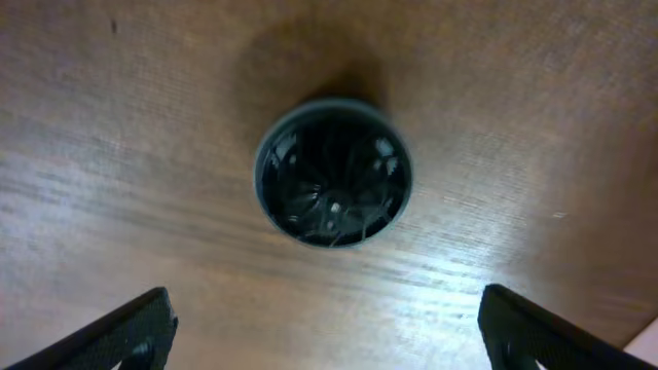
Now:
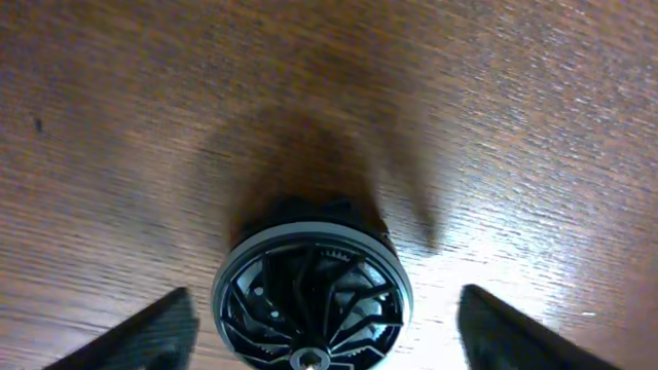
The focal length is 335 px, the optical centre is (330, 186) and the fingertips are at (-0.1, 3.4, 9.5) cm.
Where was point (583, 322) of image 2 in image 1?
[554, 223]
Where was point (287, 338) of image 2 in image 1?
[316, 186]
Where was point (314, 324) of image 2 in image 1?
[337, 177]
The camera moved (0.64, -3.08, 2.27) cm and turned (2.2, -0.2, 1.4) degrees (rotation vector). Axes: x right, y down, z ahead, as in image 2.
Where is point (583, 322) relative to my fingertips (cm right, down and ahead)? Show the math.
Same point in image 1: (554, 223)
Lens distortion: small
Without the rotation = (554, 223) rotated by (-2.2, 0.2, -1.4) degrees = (558, 231)
Parallax in y = 231 − 322 = -91 px
Pixels from centre = 231 − 186 = 45 px
Depth = (focal length × move down − pixels from centre × move ahead) / parallax = (335 × (-3.08) − 45 × 2.27) / (-91) = (-1031.8 − 102.15) / (-91) = -1133.95 / (-91) = 12.5 cm
Right of the camera ≈ 9.6 cm
Down from the camera ≈ 5.1 cm
From the fingertips = (right, down, depth) − fingertips = (9.6, 5.1, 12.5) − (-0.1, 3.4, 9.5) = (9.7, 1.7, 3.0) cm
Between the fingers? no
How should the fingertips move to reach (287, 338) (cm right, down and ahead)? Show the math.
Same point in image 1: (316, 186)
Lens distortion: small
Without the rotation = (316, 186) rotated by (-2.2, 0.2, -1.4) degrees = (317, 199)
Parallax in y = 199 − 338 = -139 px
Pixels from centre = 199 − 186 = 13 px
Depth = (focal length × move down − pixels from centre × move ahead) / parallax = (335 × (-3.08) − 13 × 2.27) / (-139) = (-1031.8 − 29.51) / (-139) = -1061.31 / (-139) = 7.6 cm
Right of the camera = (x − centre x) × depth / focal length = (287 − 330) × 7.6 / 335 = -1.0 cm
Down from the camera = (y − centre y) × depth / focal length = (338 − 186) × 7.6 / 335 = 3.4 cm
From the fingertips = (right, down, depth) − fingertips = (-1.0, 3.4, 7.6) − (-0.1, 3.4, 9.5) = (-0.9, 0.0, -1.9) cm
Between the fingers? yes
